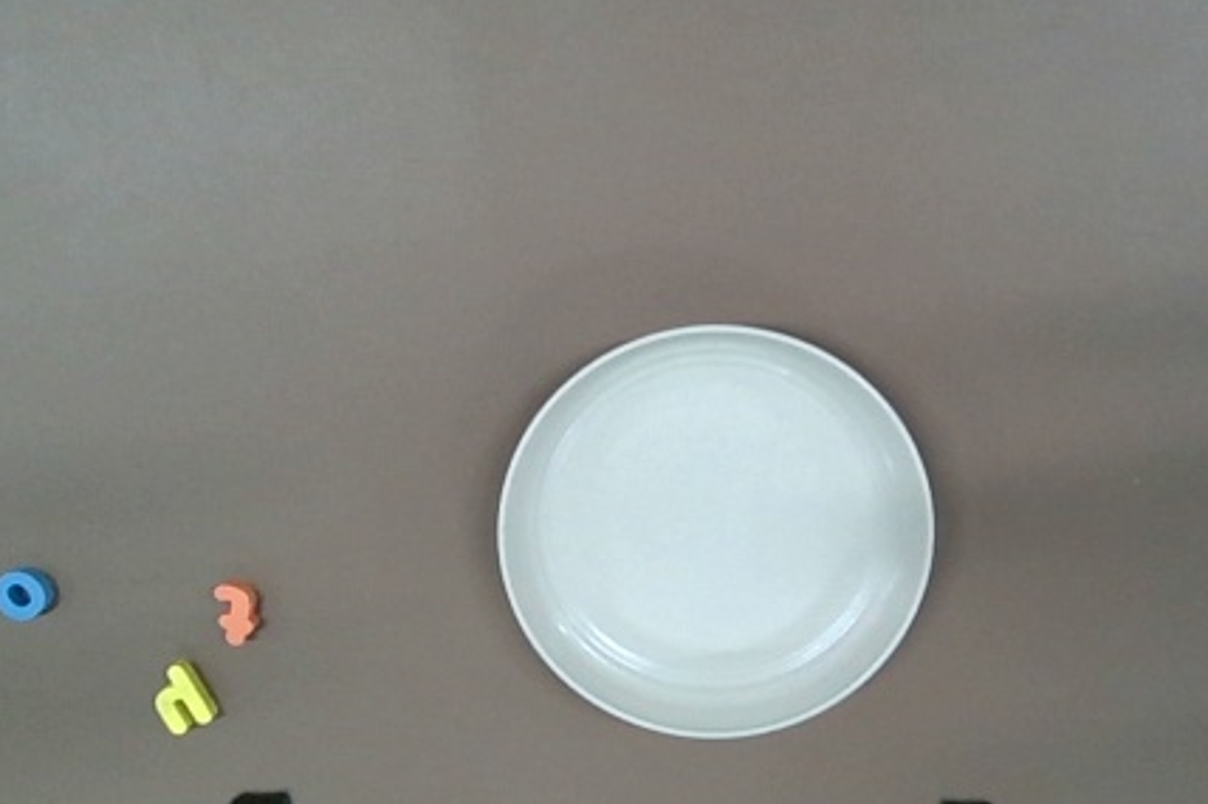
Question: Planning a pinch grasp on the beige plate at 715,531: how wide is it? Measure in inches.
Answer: 7.8 in.

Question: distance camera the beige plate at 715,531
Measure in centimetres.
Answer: 51.8 cm.

